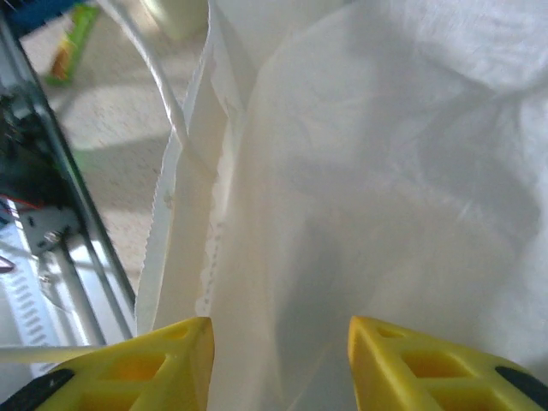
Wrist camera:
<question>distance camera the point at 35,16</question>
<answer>54 cm</answer>
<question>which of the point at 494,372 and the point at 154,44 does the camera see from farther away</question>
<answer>the point at 154,44</answer>
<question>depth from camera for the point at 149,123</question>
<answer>44 cm</answer>
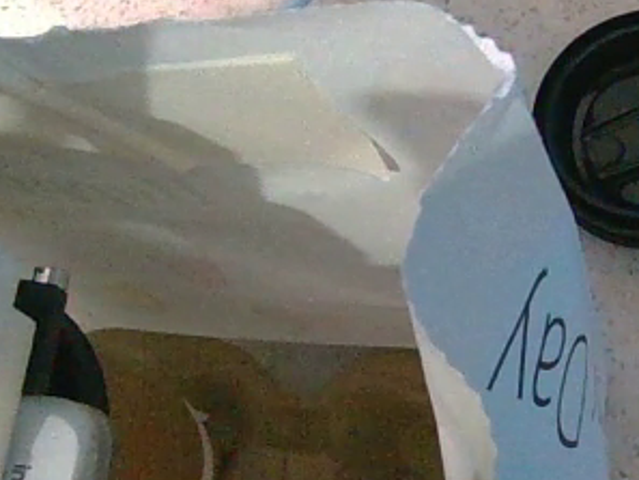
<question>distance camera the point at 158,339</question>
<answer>33 cm</answer>
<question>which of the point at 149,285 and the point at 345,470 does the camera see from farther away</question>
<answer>the point at 345,470</answer>
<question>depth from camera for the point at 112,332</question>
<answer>33 cm</answer>
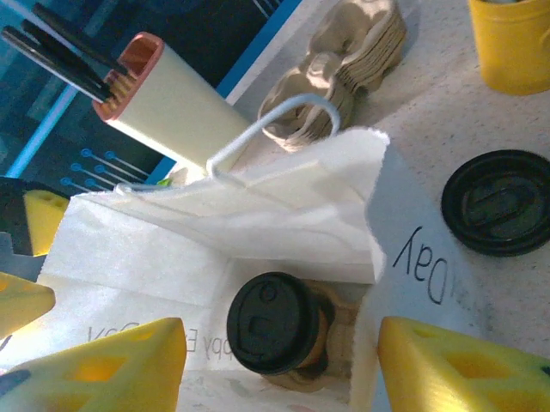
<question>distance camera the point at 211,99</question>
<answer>50 cm</answer>
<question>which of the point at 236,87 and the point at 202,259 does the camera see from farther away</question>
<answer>the point at 236,87</answer>
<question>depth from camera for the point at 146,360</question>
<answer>7 cm</answer>
